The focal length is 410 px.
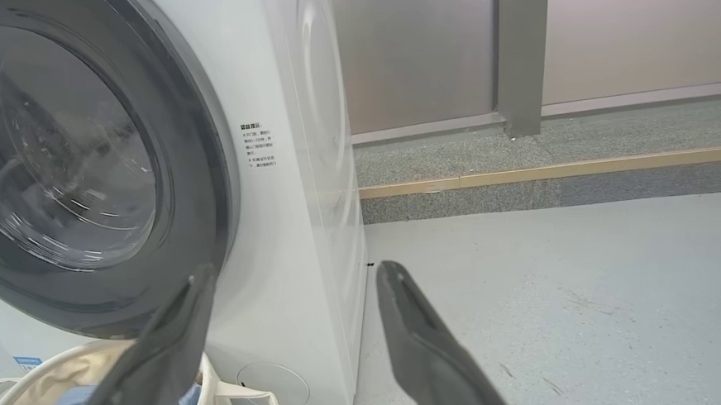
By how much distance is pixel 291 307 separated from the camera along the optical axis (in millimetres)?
518

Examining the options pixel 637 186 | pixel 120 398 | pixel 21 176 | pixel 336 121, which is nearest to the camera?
pixel 120 398

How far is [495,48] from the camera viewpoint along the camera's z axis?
1324mm

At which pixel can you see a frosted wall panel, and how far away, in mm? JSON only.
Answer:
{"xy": [679, 2], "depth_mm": 1217}

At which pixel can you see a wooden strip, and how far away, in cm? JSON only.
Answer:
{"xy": [580, 168], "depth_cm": 113.3}

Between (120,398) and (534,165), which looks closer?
(120,398)

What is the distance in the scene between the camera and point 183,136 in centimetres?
38.2

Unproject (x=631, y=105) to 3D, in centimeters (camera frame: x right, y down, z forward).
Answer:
(80.6, -29.1, 134.6)

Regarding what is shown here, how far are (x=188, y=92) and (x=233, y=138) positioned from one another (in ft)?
0.23

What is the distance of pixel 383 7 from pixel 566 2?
19.90 inches

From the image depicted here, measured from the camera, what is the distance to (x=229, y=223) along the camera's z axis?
0.42m

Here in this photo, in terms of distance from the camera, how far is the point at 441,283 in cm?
94.6

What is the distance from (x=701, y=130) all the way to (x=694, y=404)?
0.87 metres

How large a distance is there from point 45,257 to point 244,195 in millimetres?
323

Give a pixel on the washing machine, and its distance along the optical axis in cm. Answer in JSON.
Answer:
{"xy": [306, 168], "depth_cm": 45.7}

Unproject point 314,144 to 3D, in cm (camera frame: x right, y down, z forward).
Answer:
(-5.9, -7.2, 50.6)

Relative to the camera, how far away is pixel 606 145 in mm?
1206

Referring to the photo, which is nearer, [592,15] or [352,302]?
[352,302]

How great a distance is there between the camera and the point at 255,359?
0.57 meters

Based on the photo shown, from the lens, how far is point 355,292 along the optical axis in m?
0.76
